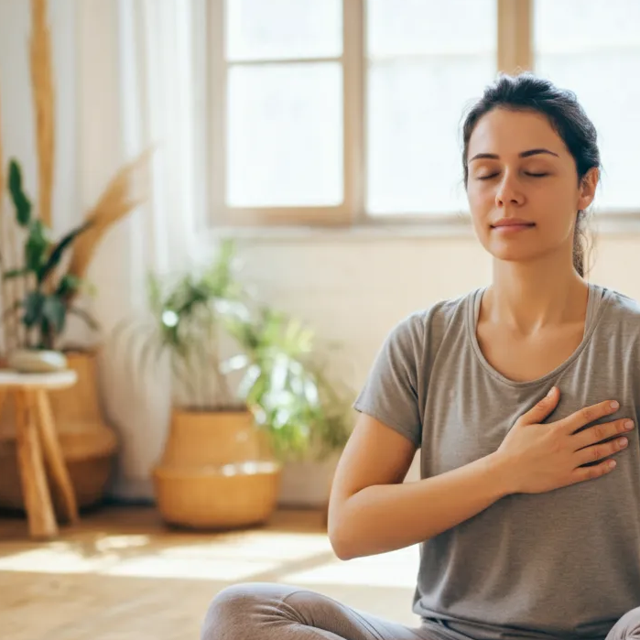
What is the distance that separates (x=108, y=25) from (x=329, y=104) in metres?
0.75

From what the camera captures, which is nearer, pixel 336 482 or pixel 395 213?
pixel 336 482

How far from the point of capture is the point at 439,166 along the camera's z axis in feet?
13.8

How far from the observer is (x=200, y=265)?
4208 millimetres

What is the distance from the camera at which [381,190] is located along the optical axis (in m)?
4.27

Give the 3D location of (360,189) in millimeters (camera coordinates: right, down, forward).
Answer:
(133, -431, 4258)

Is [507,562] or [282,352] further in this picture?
[282,352]

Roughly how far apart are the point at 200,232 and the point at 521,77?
2.81m

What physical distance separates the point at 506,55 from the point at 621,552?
2.81 meters

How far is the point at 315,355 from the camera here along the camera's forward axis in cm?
417

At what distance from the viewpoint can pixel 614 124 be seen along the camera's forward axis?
4012 millimetres

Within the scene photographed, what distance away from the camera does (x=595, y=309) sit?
1.60 meters

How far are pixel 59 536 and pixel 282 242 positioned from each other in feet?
3.87

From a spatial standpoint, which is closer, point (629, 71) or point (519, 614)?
point (519, 614)

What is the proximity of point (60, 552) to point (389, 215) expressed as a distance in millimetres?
1536

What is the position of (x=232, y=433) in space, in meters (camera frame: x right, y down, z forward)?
(-0.26, 0.34, 3.89)

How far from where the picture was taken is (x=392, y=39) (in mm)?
4224

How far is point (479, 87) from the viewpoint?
4.18 m

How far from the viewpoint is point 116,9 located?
4200 mm

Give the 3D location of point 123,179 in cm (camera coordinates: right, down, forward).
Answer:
(-62, -44, 410)

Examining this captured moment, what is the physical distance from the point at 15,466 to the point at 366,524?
2.67 meters
